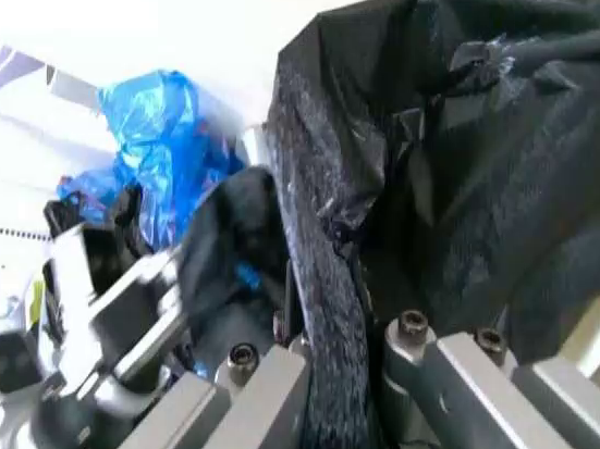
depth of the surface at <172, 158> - 71.9 centimeters.
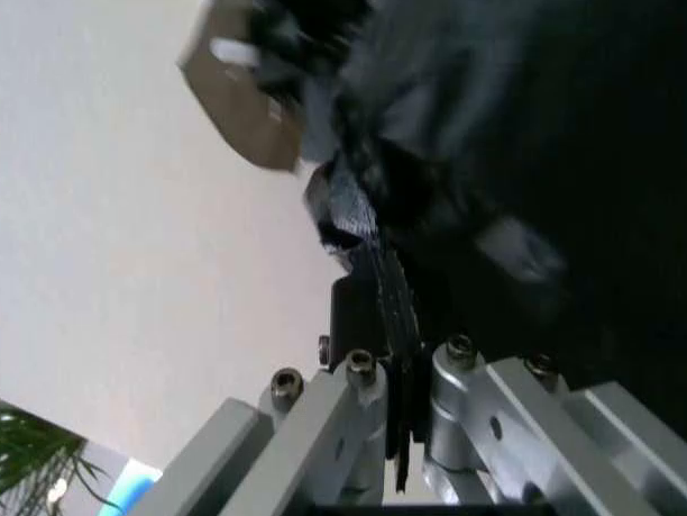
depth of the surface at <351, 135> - 15.1 centimeters.
